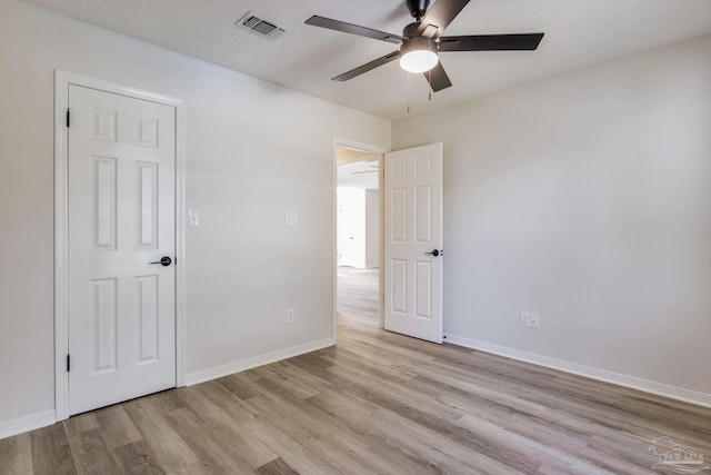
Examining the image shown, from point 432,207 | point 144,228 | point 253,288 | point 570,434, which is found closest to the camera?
point 570,434

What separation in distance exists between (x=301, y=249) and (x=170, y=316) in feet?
4.16

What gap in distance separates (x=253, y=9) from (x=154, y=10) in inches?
23.6

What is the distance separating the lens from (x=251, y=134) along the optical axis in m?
3.07

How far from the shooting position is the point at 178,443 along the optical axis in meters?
1.98

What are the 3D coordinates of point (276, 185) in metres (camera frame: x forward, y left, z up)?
(3.25, 0.73, 0.48)

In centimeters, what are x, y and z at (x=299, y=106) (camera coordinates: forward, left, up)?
(341, 54, 126)

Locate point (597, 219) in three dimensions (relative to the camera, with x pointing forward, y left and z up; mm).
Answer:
(2846, -1938, 143)

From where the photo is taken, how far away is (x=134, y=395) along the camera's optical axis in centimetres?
248

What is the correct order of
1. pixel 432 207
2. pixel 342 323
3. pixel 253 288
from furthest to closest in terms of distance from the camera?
pixel 342 323
pixel 432 207
pixel 253 288

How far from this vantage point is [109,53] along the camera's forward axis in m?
2.37

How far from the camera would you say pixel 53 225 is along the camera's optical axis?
7.14 feet

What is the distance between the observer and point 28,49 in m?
2.10

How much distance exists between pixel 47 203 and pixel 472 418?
9.66ft

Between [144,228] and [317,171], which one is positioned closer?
[144,228]

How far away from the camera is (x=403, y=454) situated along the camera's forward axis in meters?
1.88

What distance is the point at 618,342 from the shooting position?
2.76 metres

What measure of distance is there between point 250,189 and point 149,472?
2.05 metres

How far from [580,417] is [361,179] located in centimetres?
741

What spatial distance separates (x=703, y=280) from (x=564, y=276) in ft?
2.78

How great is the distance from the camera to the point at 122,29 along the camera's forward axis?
2342mm

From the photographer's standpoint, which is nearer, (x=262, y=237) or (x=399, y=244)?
(x=262, y=237)

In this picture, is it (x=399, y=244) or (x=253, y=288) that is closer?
(x=253, y=288)
